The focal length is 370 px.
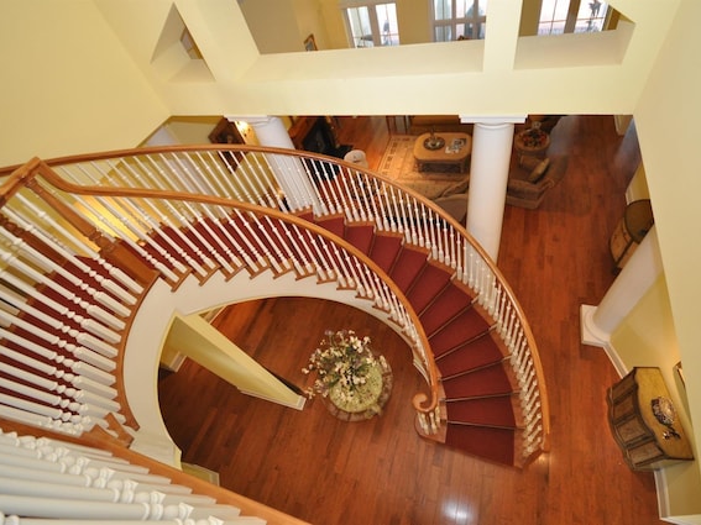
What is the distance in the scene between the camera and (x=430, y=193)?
23.7ft

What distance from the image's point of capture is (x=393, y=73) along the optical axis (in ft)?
10.5

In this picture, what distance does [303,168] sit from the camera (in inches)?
185

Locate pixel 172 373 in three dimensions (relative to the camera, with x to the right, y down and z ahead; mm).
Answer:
(-2804, 1762, 5933)

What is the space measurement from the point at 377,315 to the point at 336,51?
283 centimetres

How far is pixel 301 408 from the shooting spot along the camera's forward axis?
505 cm

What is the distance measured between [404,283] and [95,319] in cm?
286

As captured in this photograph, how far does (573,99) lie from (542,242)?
3.43 m

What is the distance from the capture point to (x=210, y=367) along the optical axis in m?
4.77

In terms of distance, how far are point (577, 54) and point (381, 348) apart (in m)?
4.08

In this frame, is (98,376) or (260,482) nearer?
(98,376)

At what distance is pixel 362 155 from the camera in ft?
26.5

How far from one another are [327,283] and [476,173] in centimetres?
195

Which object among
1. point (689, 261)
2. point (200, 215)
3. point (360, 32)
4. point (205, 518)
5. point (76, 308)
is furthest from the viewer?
point (360, 32)

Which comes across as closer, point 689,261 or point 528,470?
point 689,261

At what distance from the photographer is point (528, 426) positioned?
3.42 m

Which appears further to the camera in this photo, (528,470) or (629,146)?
(629,146)

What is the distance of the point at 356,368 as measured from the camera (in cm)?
421

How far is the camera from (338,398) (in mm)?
4581

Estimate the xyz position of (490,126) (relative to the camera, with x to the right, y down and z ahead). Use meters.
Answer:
(1.27, -1.23, 3.27)

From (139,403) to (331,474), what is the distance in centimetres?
259

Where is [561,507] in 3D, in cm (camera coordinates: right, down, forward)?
(219, 253, 370)

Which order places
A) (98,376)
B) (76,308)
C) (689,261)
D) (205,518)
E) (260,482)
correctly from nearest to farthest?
(205,518)
(689,261)
(98,376)
(76,308)
(260,482)
